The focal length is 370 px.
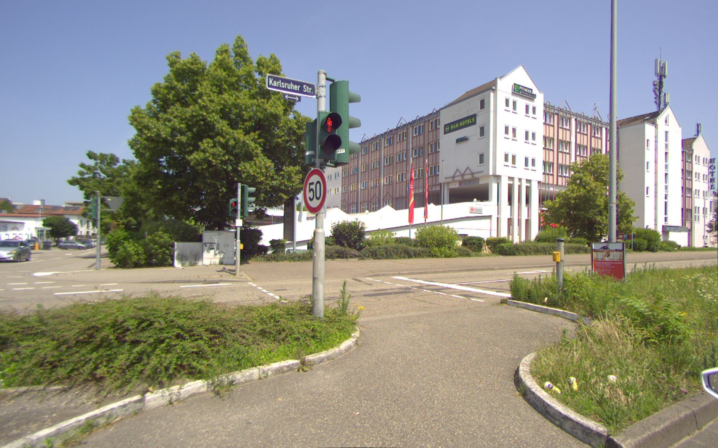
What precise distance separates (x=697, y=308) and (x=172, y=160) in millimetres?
21148

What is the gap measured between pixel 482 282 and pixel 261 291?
22.9ft

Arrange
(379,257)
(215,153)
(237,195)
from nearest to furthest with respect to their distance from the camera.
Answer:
(215,153), (237,195), (379,257)

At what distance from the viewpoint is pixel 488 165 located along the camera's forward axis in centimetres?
3929

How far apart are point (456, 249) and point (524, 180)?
2227 cm

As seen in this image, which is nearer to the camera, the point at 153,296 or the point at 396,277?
the point at 153,296

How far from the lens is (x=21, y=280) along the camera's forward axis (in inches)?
504

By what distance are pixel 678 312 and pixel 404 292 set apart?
6003 mm

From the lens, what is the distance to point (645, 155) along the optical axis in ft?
165

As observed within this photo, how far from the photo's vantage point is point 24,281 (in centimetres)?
1244

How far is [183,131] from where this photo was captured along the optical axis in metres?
15.5

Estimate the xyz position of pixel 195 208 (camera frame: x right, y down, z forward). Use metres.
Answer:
(-8.25, -0.86, 18.29)

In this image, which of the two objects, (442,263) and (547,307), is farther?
(442,263)

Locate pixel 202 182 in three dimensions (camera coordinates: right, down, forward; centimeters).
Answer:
(-668, -179, 1539)

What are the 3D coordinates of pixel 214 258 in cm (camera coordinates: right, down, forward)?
(-673, 140, 1680)

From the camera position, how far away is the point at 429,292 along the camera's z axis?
32.8 feet

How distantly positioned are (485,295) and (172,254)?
43.4ft

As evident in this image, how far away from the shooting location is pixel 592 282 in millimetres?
7093

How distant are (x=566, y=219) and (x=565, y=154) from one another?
49.0 feet

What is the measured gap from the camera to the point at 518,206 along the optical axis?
4123 cm

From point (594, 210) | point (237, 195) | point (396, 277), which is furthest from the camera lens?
point (594, 210)

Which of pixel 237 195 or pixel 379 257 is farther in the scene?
pixel 379 257

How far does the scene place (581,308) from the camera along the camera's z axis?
666 cm
